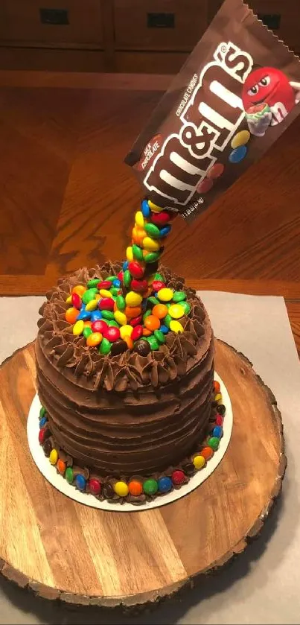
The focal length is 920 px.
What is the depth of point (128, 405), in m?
0.820
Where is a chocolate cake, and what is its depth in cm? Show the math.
Location: (123, 397)
Edge pixels: (105, 265), (136, 502)
Span in the image = √((136 - 105)² + (502 - 265)²) = 239 px
Physical span ≈ 22.1 cm
Distance = focal length · physical span / span in the image = 920 · 22.1 / 239 = 85.1 cm
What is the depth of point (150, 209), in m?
0.764
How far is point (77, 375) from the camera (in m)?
0.829
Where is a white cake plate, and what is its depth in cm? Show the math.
Location: (125, 506)
Edge pixels: (40, 469), (220, 460)
Span in the image = √((220 - 40)² + (469 - 460)²) = 180 px
Physical span ≈ 17.9 cm
Distance = focal length · physical span / span in the image = 920 · 17.9 / 180 = 91.5 cm
